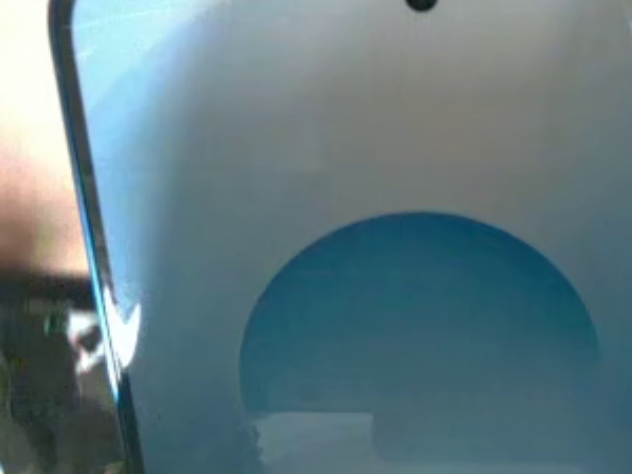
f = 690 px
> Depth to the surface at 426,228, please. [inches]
About 3.2 inches
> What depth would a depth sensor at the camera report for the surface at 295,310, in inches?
About 3.5 inches
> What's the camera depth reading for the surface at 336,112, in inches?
About 3.1 inches
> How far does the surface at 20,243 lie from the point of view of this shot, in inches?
About 20.1 inches
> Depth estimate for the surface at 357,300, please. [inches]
About 3.4 inches
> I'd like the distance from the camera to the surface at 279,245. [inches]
About 3.4 inches
